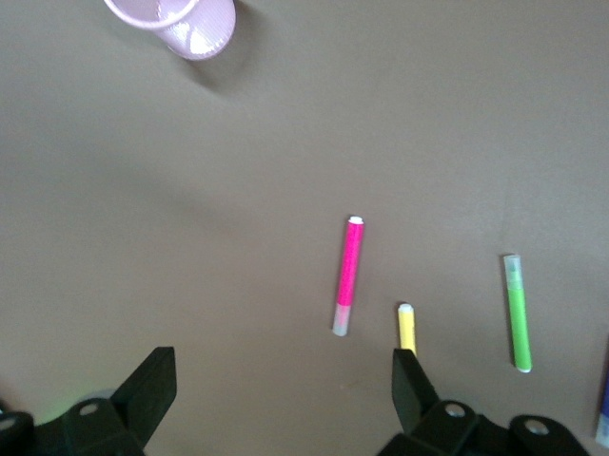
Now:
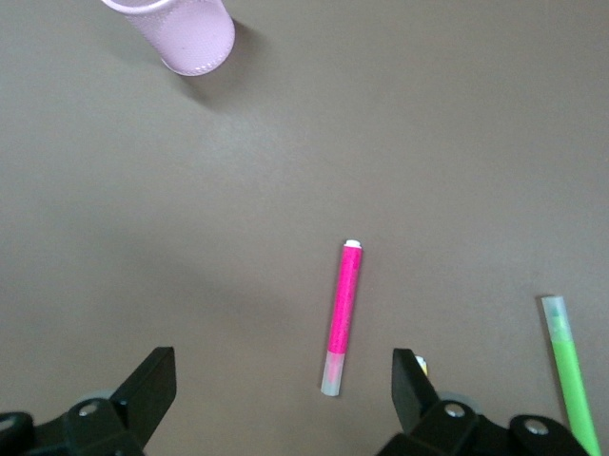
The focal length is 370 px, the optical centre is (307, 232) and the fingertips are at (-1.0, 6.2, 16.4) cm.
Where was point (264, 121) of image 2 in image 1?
[271, 106]
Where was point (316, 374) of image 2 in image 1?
[328, 319]
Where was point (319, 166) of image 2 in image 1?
[324, 149]
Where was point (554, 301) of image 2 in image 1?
[513, 260]
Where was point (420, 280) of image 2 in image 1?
[410, 246]
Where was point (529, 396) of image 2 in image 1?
[488, 330]
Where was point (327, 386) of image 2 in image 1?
[337, 329]
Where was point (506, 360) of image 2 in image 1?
[473, 305]
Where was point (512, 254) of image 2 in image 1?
[484, 222]
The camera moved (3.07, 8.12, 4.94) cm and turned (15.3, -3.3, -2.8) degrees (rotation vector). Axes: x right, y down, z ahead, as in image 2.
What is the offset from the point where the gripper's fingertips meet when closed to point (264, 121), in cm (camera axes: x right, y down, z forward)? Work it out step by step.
In image 1: (271, 106)
Lens distortion: small
With the camera's turn undone = (271, 106) rotated by (-15.3, 3.3, 2.8) degrees = (297, 209)
Shift in y = 209 - 121 = 88 px
Pixels from centre = 209 - 232 = -23 px
Depth = (focal length · move down - pixels from centre · move ahead) / shift = (370 · 8.12 - (-23) · 4.94) / 88 = (3004.4 - (-113.62)) / 88 = 3118.02 / 88 = 35.4 cm
Right of the camera = (x - centre x) · depth / focal length = (264 - 307) · 35.4 / 370 = -4.1 cm
Down from the camera = (y - centre y) · depth / focal length = (121 - 232) · 35.4 / 370 = -10.6 cm
From the fingertips = (right, down, depth) - fingertips = (-4.1, -10.6, 35.4) - (-1.0, 6.2, 16.4) = (-3.1, -16.8, 19.0) cm
Between the fingers? no
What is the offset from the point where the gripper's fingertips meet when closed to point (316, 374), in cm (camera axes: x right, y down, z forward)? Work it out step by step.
In image 1: (328, 319)
Lens distortion: small
With the camera's turn undone = (328, 319) rotated by (-15.3, 3.3, 2.8) degrees = (346, 436)
Shift in y = 436 - 374 = 62 px
Pixels from centre = 436 - 232 = 204 px
Depth = (focal length · move down - pixels from centre · move ahead) / shift = (370 · 8.12 - 204 · 4.94) / 62 = (3004.4 - 1007.76) / 62 = 1996.64 / 62 = 32.2 cm
Right of the camera ≈ 0.8 cm
Down from the camera ≈ 12.5 cm
From the fingertips = (right, down, depth) - fingertips = (0.8, 12.5, 32.2) - (-1.0, 6.2, 16.4) = (1.8, 6.3, 15.8) cm
Between the fingers? no
